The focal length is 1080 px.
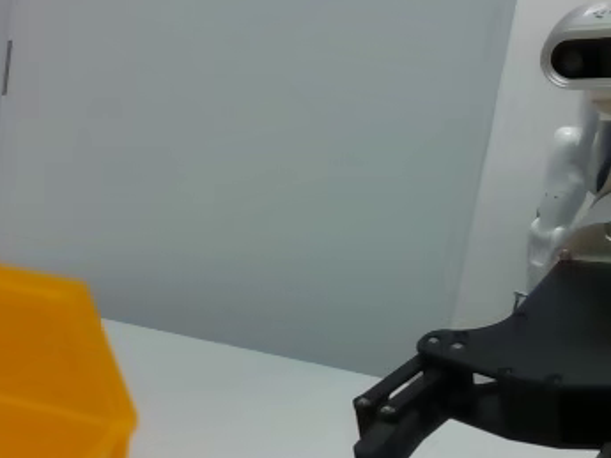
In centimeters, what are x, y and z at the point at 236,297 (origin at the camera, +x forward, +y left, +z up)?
(88.8, 5.7, -5.7)

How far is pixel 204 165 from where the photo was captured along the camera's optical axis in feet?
2.84

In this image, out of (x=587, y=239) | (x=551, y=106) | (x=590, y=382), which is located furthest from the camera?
(x=551, y=106)

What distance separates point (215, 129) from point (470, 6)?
0.22 m

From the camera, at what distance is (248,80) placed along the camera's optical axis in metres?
0.85

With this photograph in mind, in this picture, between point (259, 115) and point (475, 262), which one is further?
point (475, 262)

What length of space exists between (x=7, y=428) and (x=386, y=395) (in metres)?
0.19

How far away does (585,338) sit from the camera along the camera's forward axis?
1.375ft

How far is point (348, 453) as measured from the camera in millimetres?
664

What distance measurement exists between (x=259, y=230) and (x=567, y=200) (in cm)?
152.3

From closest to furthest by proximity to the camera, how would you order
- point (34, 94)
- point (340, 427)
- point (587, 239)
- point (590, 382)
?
1. point (590, 382)
2. point (587, 239)
3. point (340, 427)
4. point (34, 94)

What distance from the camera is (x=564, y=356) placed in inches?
16.07

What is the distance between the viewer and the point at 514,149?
2622mm

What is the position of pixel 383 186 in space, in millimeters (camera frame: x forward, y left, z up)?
(881, -63, 35)

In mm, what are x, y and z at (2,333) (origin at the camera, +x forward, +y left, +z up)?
(494, 141, -49)

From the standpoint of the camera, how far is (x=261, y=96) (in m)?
0.86

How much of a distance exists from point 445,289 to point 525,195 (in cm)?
177.3

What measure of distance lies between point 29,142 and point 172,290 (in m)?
0.17

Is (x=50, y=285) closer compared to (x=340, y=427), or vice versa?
(x=50, y=285)

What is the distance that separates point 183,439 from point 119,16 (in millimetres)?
360

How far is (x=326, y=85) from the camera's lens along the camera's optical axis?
859mm

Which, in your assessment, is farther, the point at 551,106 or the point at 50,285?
the point at 551,106

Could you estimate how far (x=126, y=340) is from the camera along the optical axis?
2.619ft
